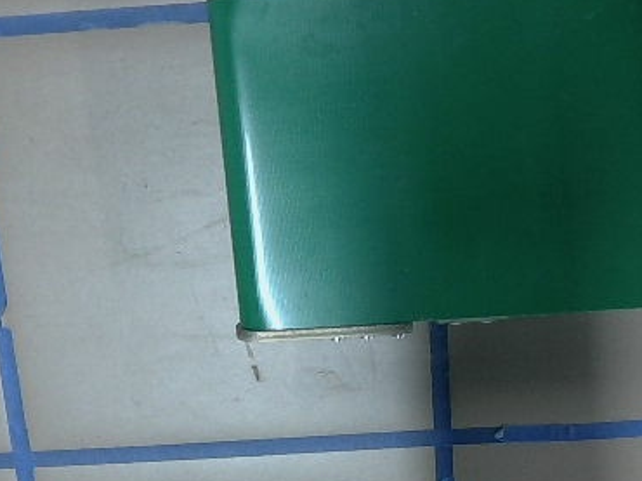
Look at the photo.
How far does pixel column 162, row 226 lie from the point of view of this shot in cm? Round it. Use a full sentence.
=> In camera coordinates, pixel column 162, row 226 has a depth of 44 cm.
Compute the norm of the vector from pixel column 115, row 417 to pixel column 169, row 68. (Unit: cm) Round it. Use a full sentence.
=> Pixel column 115, row 417 and pixel column 169, row 68 sit about 20 cm from each other.
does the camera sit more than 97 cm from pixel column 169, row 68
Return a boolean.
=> False
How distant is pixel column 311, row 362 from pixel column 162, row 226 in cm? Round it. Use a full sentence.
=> Pixel column 162, row 226 and pixel column 311, row 362 sit about 11 cm from each other.
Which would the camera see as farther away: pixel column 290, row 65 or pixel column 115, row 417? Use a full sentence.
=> Of pixel column 290, row 65 and pixel column 115, row 417, the more remote from the camera is pixel column 115, row 417.
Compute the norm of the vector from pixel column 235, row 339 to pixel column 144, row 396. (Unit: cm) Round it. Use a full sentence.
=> The 3D distance between pixel column 235, row 339 and pixel column 144, row 396 comes to 6 cm.
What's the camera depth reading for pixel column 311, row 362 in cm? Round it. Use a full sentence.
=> Pixel column 311, row 362 is at a depth of 45 cm.
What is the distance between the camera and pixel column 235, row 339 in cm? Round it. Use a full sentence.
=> The depth at pixel column 235, row 339 is 45 cm.
